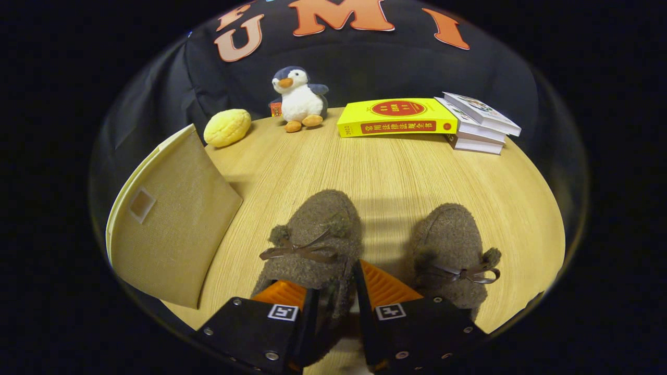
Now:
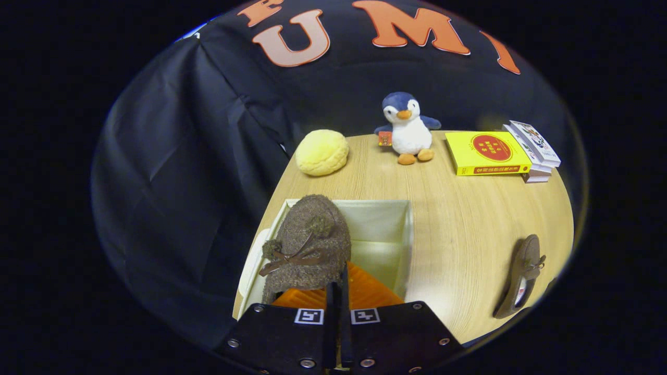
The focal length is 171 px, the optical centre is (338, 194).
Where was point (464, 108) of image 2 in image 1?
[384, 82]
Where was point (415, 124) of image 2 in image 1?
[300, 92]
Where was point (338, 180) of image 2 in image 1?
[231, 149]
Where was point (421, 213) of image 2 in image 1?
[274, 173]
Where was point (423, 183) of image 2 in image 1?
[296, 146]
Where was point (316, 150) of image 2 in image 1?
[216, 122]
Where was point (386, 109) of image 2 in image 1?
[273, 81]
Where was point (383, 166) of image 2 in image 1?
[271, 135]
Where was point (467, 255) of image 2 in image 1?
hidden
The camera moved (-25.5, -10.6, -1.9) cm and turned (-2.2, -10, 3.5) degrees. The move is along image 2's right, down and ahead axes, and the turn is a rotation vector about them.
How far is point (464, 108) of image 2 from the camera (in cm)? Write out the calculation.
In image 1: (384, 82)
Lens distortion: too large to triangulate
Depth by eye ≈ 41.6 cm
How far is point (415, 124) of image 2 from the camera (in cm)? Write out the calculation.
In image 1: (300, 92)
Lens distortion: too large to triangulate
Depth by eye ≈ 38.2 cm
